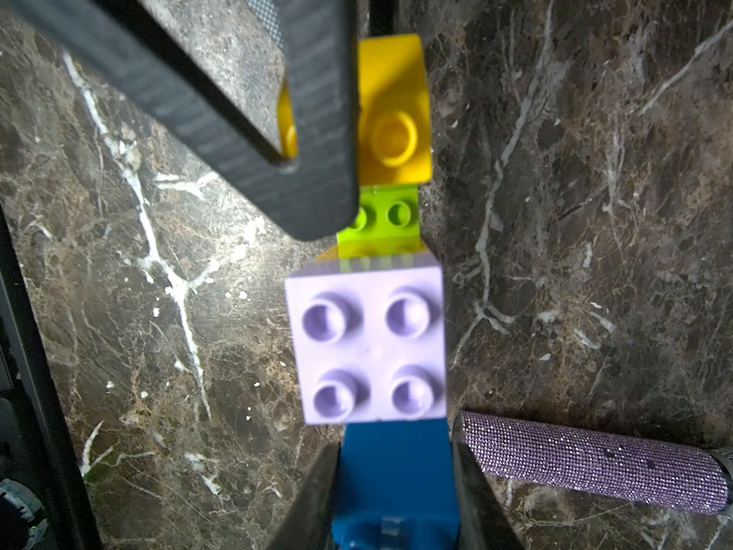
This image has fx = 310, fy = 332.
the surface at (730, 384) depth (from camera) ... 214 mm
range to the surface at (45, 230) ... 234 mm
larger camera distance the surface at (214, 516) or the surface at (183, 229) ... the surface at (214, 516)
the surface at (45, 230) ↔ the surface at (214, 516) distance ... 249 mm
